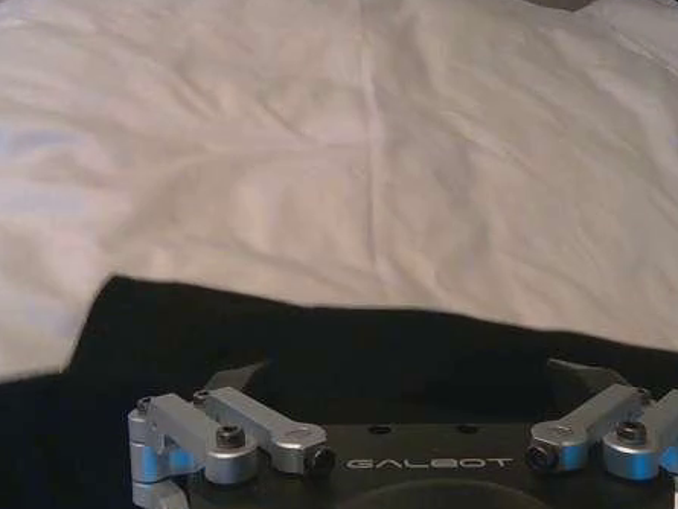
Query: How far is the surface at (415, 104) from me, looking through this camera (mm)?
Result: 607 millimetres.
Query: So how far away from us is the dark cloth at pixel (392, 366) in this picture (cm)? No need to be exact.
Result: 25 centimetres.
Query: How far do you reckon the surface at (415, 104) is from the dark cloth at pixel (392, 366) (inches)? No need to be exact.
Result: 16 inches.
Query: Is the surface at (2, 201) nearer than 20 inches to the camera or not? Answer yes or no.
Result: Yes.
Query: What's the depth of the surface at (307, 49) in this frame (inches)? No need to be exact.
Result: 26 inches.
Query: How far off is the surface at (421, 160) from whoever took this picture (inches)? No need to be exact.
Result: 19 inches.
